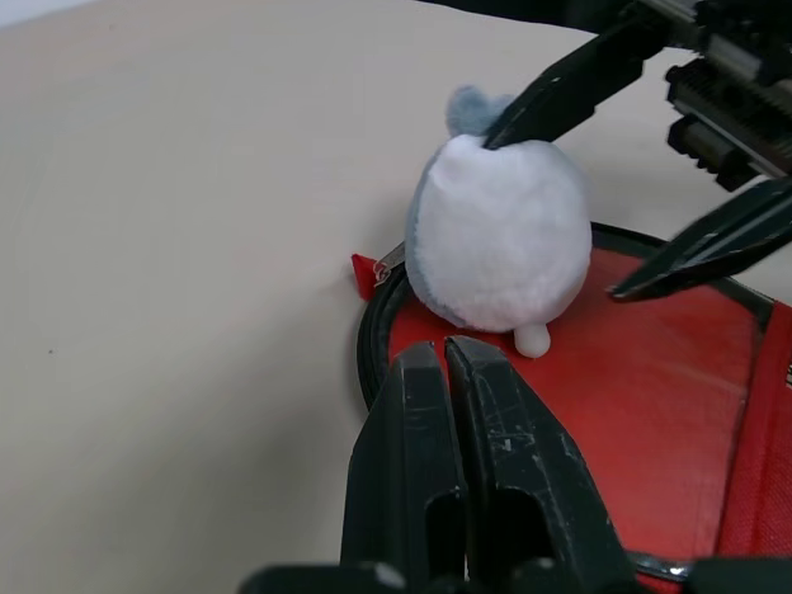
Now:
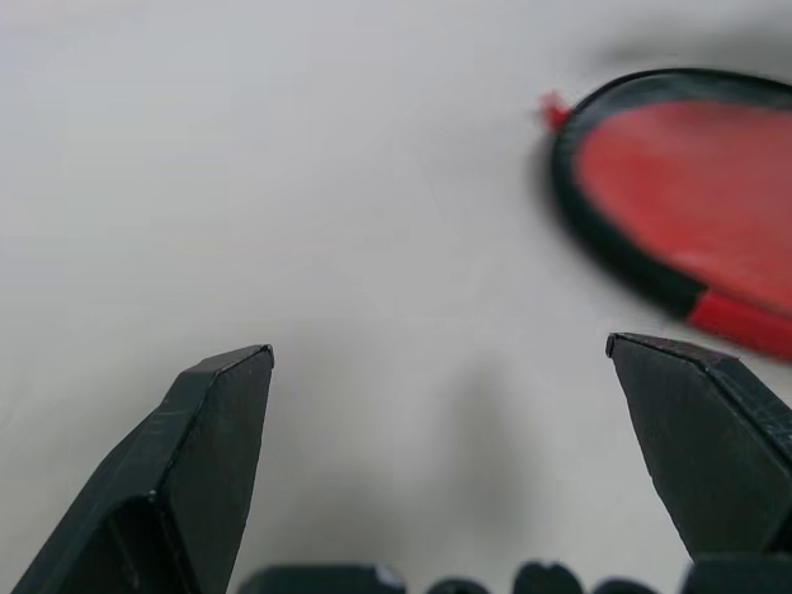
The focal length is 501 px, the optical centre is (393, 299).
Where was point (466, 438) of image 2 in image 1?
out of view
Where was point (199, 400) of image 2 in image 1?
on the gripper
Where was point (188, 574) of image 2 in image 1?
on the gripper
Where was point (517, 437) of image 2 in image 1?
out of view
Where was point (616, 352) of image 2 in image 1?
on the gripper
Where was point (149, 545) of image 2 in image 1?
on the gripper
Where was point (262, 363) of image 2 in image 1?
on the gripper
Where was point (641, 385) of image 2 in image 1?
on the gripper
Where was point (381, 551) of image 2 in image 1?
out of view
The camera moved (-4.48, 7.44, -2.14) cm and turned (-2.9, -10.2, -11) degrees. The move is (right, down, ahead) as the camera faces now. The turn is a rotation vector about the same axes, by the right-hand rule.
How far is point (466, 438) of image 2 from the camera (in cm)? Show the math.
Same point in image 1: out of view, so can't triangulate
Depth by eye ≈ 14.6 cm
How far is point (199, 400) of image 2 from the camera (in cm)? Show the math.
Same point in image 1: it moves with the camera, so can't triangulate
Depth by eye ≈ 7.0 cm
